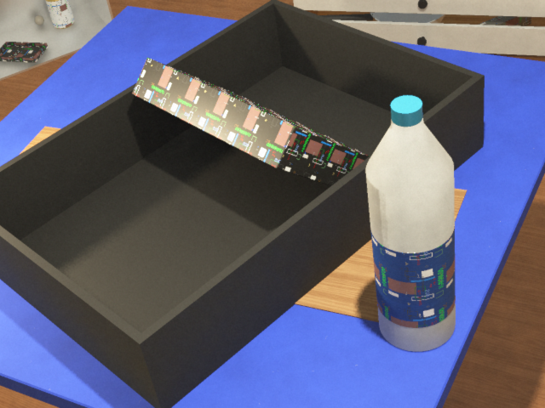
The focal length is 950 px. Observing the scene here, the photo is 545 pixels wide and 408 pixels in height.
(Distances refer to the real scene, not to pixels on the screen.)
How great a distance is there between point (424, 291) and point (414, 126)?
7.85 inches

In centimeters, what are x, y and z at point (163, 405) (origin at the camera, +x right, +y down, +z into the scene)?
(-12.1, 22.6, 105.6)

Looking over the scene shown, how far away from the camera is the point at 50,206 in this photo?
1.337m

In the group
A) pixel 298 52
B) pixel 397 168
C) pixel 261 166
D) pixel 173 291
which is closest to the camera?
pixel 397 168

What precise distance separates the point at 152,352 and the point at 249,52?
2.115 ft

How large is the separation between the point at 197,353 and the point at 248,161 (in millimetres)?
404

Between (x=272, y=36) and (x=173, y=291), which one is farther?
(x=272, y=36)

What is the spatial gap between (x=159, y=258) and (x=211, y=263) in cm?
7.3

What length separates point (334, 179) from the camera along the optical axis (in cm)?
124.4

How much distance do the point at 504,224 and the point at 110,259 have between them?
1.699 ft

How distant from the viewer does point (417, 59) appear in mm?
1331

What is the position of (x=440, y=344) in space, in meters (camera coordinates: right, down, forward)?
(0.191, 0.160, 1.082)

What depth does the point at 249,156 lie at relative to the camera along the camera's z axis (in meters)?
1.397

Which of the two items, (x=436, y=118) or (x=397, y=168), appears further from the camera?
(x=436, y=118)

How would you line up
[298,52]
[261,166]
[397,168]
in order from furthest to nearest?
[298,52] → [261,166] → [397,168]

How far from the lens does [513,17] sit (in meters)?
2.753

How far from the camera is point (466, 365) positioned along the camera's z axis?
1.904m

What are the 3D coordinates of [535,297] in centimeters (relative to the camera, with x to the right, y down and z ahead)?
(55.3, 19.7, 201.7)

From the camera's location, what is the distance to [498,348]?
192.4cm

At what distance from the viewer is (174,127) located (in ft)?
4.762

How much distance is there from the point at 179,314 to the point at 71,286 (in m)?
0.139

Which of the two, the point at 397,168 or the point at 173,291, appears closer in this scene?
the point at 397,168

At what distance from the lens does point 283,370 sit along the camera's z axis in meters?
1.088
